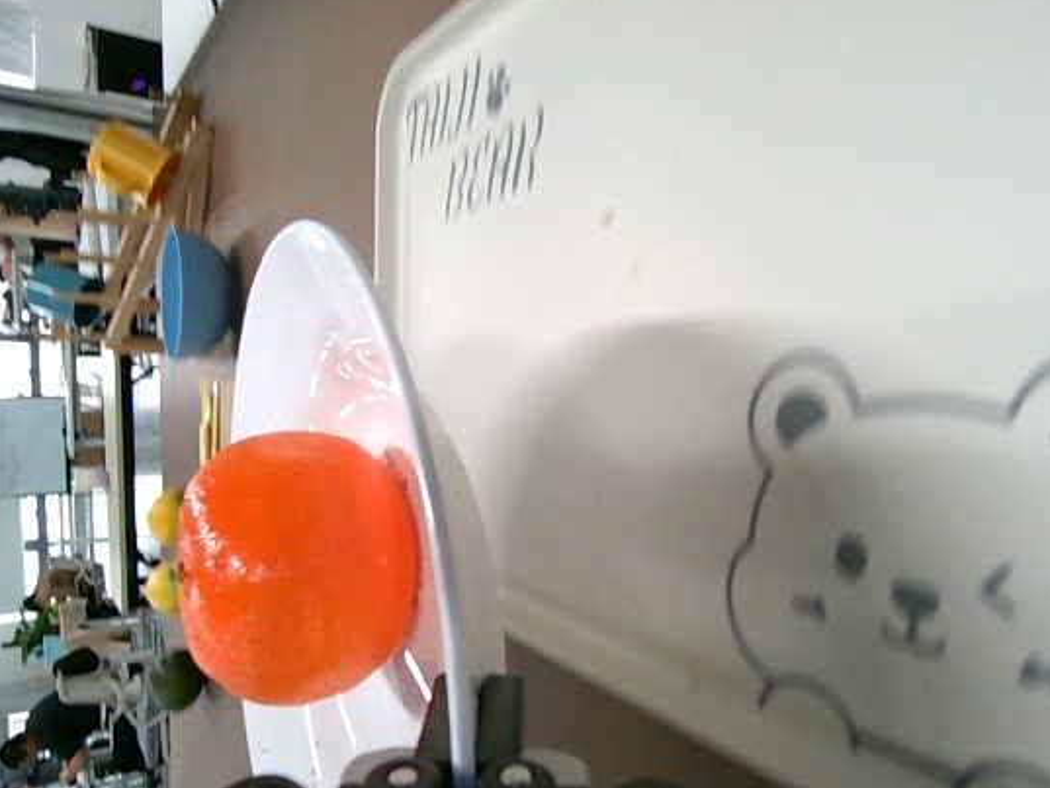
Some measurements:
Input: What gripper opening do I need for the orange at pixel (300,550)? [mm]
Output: 58
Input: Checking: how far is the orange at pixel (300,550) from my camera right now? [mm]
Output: 177
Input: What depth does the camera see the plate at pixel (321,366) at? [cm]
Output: 23.2
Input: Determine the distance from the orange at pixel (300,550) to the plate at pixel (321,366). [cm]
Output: 7.4
